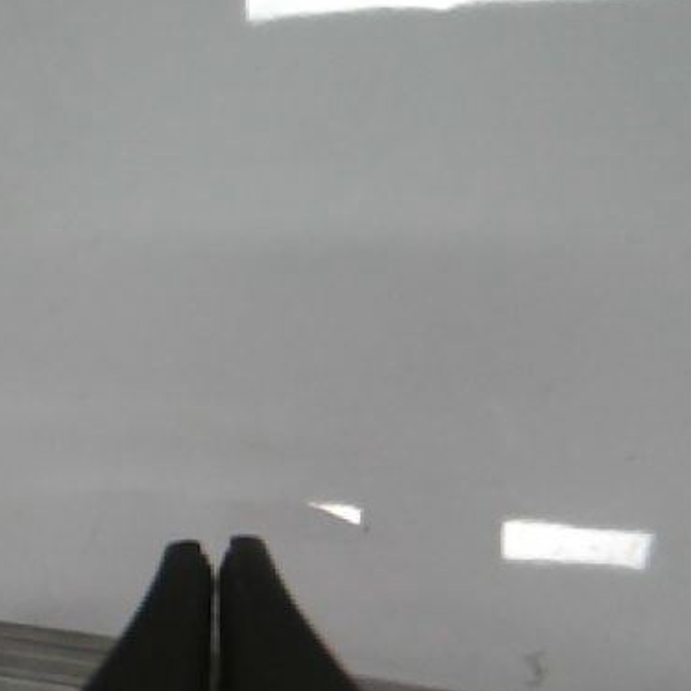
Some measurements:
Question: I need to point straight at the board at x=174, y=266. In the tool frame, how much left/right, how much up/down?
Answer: It's 0.3 in to the left and 1.1 in up in the gripper's frame.

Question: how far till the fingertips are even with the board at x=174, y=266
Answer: Estimated 2.5 in.

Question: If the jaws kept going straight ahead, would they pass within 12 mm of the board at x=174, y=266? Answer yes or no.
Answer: no

